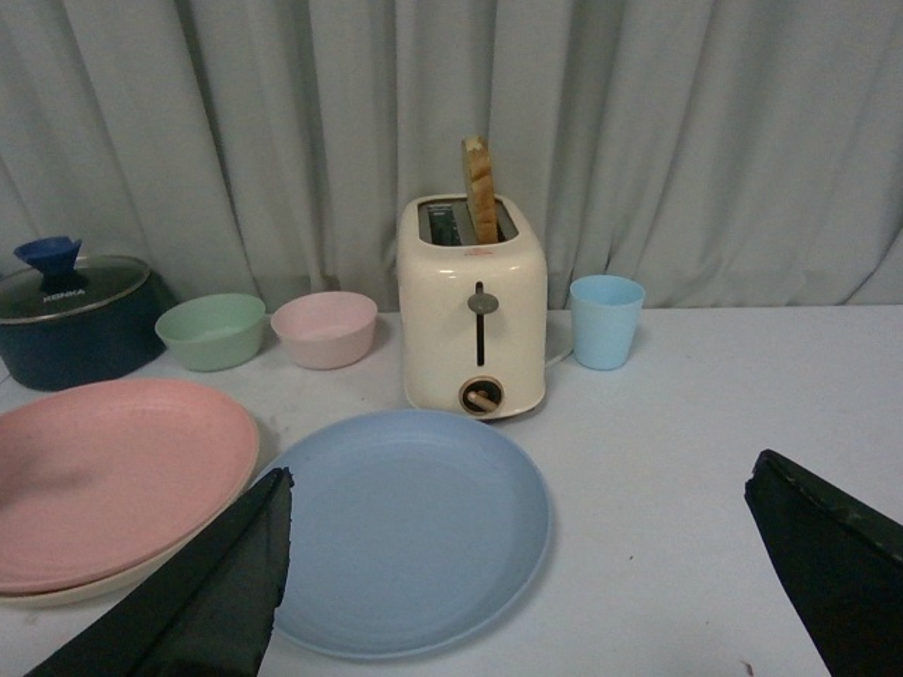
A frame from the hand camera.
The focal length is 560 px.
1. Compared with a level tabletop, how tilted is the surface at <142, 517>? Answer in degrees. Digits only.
0
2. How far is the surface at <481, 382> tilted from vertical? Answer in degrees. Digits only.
7
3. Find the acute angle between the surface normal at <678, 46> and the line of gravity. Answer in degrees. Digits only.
86
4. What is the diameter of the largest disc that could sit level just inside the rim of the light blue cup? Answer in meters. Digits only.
0.075
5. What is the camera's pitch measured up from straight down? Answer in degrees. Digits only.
61
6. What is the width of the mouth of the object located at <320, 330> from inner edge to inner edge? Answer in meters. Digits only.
0.102
